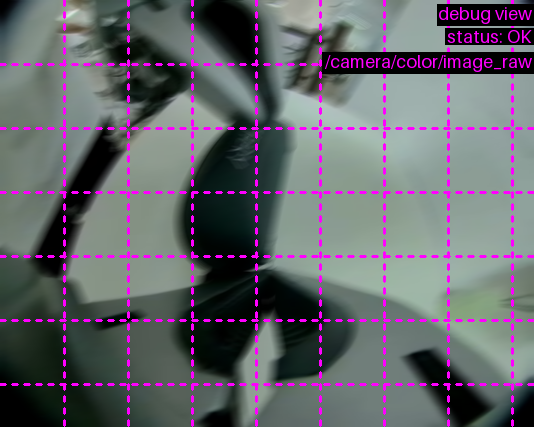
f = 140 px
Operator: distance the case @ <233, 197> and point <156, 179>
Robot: ~11.0 cm
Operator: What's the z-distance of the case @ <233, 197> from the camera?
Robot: ~9.9 cm
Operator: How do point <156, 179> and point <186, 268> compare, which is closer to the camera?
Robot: Point <186, 268>
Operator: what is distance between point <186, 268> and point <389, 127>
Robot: ~65.9 cm
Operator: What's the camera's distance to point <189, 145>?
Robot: ~16.5 cm
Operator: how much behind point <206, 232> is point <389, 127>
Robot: ~26.5 cm
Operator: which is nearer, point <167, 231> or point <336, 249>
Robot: Point <167, 231>
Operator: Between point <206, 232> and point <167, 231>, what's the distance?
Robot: ~5.7 cm
